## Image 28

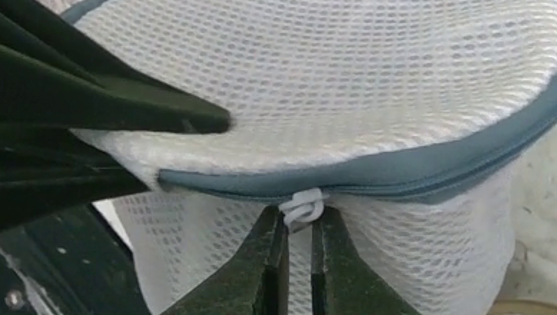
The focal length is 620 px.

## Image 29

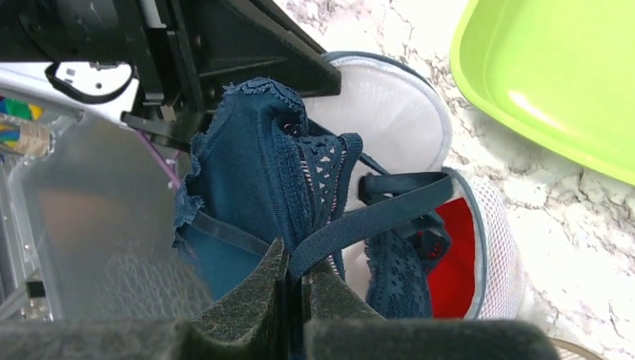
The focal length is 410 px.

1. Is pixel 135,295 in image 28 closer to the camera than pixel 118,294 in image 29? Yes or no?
Yes
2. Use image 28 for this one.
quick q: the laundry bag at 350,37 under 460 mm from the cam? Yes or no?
Yes
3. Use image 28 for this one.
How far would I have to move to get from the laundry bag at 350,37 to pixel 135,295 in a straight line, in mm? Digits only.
240
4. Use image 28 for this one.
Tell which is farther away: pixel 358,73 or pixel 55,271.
pixel 55,271
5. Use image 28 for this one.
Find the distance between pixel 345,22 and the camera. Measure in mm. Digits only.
190
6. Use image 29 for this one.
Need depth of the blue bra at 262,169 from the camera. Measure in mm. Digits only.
140
